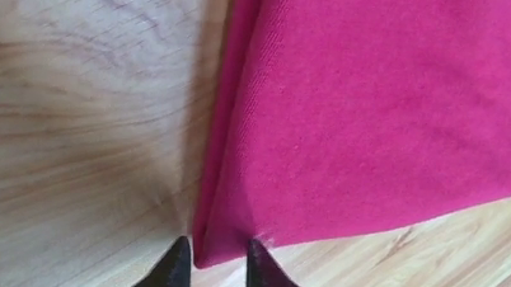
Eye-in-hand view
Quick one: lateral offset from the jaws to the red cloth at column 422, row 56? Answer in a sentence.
My estimate is 2.5 inches right.
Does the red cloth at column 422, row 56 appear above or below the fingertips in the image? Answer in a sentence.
In the image, the red cloth at column 422, row 56 is above the fingertips.
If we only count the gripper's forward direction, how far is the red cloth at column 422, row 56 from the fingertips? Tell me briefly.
Close to 1.9 inches.
